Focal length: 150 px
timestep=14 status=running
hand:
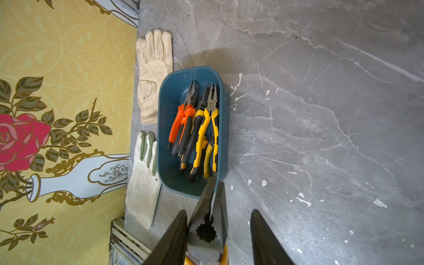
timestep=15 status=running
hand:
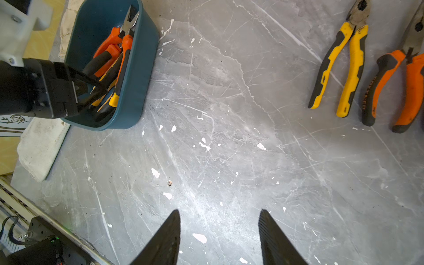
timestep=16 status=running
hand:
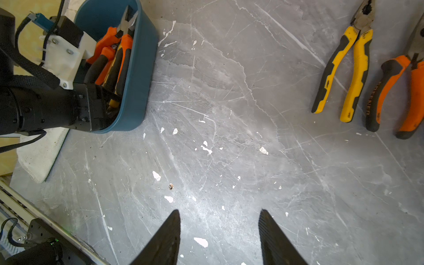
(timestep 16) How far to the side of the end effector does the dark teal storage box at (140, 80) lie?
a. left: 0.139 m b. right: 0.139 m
a
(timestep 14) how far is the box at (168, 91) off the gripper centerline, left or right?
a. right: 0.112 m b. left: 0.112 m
b
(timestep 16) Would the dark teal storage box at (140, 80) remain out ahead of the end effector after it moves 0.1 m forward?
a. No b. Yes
b
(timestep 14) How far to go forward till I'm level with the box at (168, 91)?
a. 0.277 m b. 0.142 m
a
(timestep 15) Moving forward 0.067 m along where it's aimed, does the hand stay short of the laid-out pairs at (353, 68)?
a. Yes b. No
a
